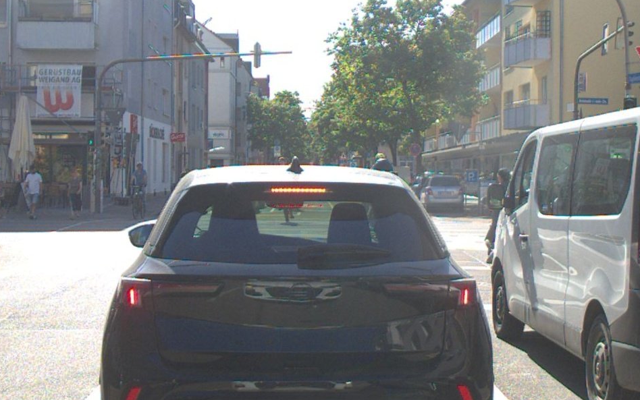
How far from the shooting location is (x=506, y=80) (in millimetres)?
58152

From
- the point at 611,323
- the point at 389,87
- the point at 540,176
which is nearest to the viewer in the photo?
the point at 611,323

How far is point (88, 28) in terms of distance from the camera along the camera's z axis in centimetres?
4534

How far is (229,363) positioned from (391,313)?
2.41 ft

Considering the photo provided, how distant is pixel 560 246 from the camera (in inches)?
323

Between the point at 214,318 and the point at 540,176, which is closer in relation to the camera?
the point at 214,318

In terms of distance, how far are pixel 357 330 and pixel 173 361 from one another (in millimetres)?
791

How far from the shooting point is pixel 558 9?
1849 inches

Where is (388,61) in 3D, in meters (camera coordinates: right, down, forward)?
(3.36, -6.47, 53.21)

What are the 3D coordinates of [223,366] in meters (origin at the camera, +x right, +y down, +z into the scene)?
(-0.41, 0.67, 4.61)

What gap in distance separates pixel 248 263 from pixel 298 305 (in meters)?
0.27

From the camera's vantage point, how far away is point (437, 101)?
196 ft

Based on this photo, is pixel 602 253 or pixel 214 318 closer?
pixel 214 318

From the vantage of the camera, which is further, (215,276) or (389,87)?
(389,87)

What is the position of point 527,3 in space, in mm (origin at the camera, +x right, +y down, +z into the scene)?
(9627, -8704, 50315)

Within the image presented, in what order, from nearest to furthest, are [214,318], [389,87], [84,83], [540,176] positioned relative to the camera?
1. [214,318]
2. [540,176]
3. [84,83]
4. [389,87]

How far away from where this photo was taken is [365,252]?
4.67 m

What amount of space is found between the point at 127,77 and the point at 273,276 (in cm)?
4407

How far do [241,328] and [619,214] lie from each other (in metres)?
3.27

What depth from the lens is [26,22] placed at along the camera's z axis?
148 feet

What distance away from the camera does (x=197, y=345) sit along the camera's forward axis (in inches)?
180

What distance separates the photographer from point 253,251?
4696mm

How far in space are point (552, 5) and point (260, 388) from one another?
1764 inches
